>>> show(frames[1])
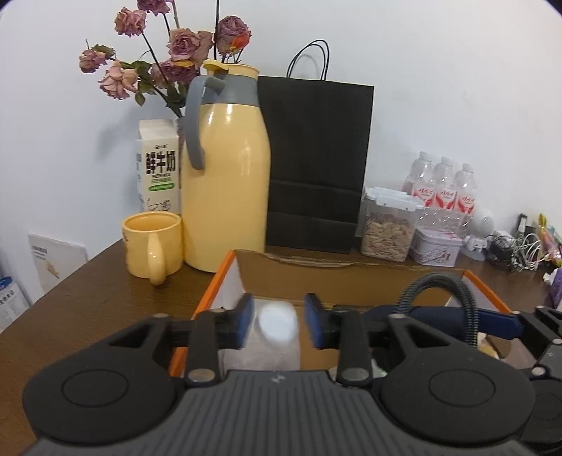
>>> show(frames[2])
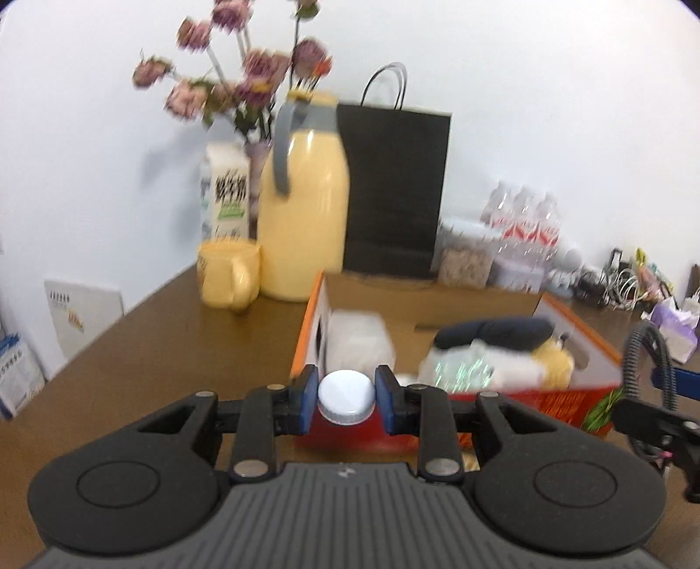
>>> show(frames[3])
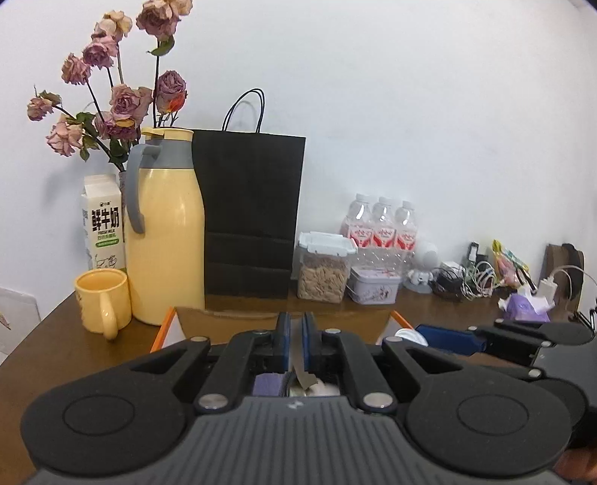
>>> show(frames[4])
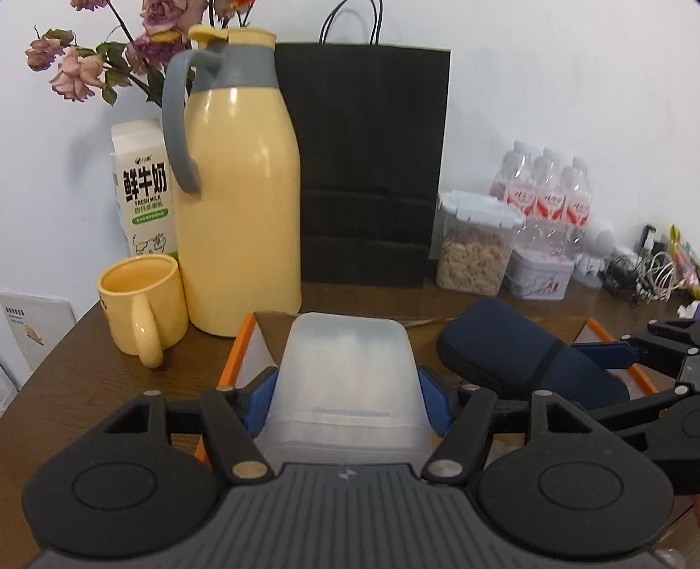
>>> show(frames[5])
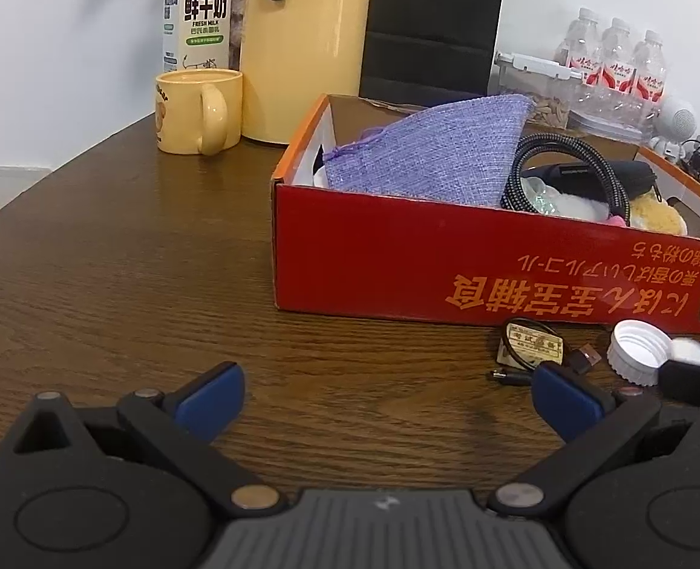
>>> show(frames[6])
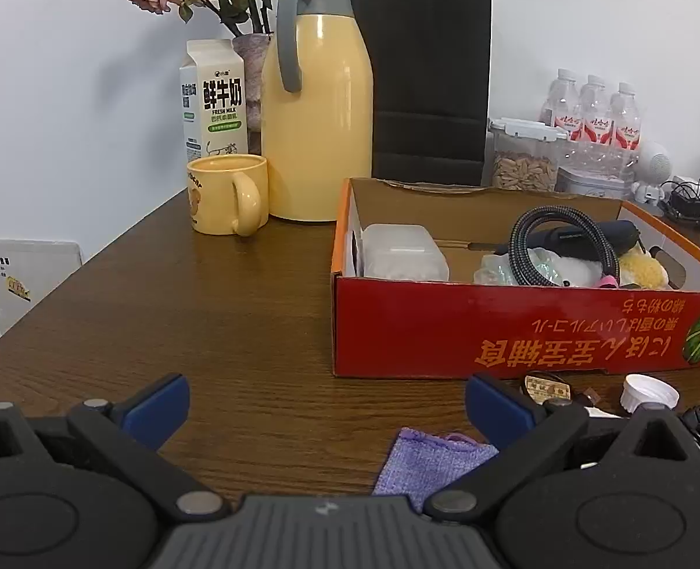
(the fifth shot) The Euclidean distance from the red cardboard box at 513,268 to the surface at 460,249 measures 0.03 m.
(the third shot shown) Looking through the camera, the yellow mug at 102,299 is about 0.33 m away.
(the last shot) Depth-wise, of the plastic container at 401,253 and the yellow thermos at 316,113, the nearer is the plastic container.
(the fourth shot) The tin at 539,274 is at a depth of 0.44 m.
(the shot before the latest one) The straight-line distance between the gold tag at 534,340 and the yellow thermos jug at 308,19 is 0.37 m.
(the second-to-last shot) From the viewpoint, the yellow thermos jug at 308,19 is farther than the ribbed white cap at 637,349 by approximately 0.20 m.
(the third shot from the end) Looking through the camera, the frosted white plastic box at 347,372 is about 0.13 m away.
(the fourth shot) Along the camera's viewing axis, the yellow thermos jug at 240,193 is 0.28 m out.
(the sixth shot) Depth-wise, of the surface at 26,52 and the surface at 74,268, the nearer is the surface at 26,52.
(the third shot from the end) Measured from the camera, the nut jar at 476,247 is 0.43 m away.
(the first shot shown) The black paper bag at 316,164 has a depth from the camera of 0.47 m.
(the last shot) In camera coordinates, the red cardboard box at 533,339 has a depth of 0.25 m.
